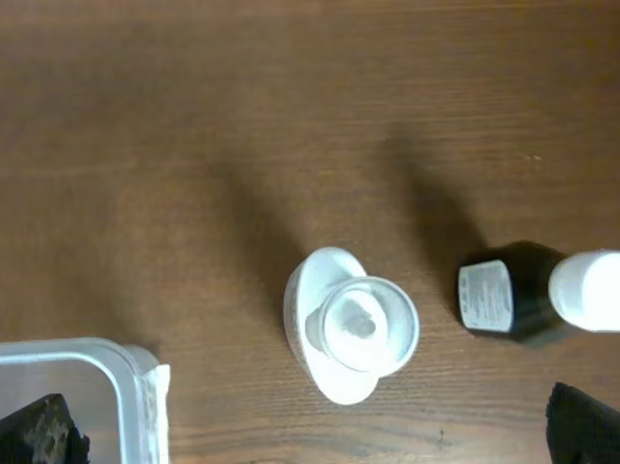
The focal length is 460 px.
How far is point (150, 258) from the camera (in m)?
0.27
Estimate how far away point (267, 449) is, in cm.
26.2
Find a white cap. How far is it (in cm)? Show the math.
Position in the image: (600, 281)
Opposite edges: (603, 251), (603, 330)
Span in pixels = 330 - 251 = 79 px
True span ≈ 3.0 cm
Distance from the camera = focal length × true span / span in pixels = 460 × 3.0 / 79 = 17.5 cm
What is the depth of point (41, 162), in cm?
27.0
